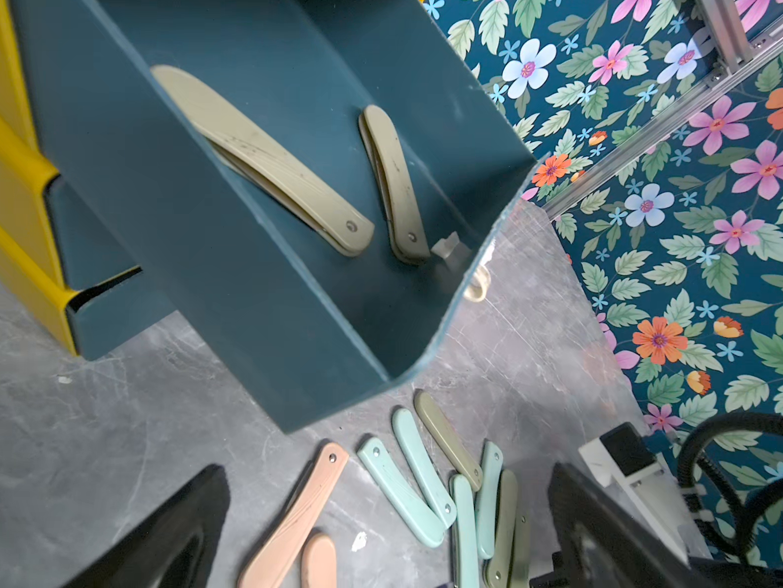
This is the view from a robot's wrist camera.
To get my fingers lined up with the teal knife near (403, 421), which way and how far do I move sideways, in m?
right 0.007 m
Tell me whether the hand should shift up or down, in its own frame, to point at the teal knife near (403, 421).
down
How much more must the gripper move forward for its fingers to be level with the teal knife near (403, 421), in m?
0.160 m
